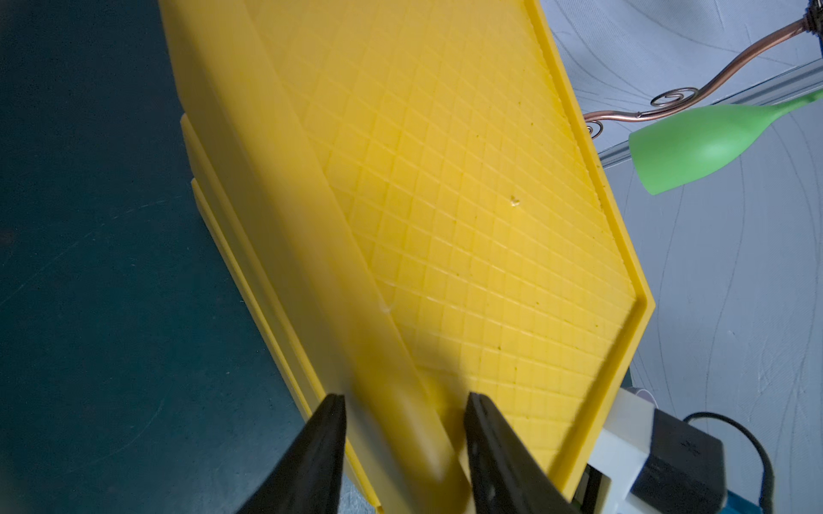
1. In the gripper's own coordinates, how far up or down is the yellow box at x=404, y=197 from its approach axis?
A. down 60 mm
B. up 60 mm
B
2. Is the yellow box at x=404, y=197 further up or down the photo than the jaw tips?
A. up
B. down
A
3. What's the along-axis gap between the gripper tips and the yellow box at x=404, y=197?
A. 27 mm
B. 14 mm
A
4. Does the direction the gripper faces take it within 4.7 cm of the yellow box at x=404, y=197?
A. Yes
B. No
B
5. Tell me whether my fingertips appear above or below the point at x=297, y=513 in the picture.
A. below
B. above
B
